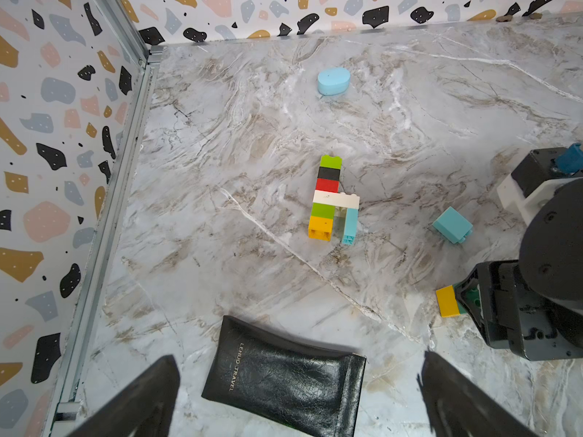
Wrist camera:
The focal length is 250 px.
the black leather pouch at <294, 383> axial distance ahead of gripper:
11.1 cm.
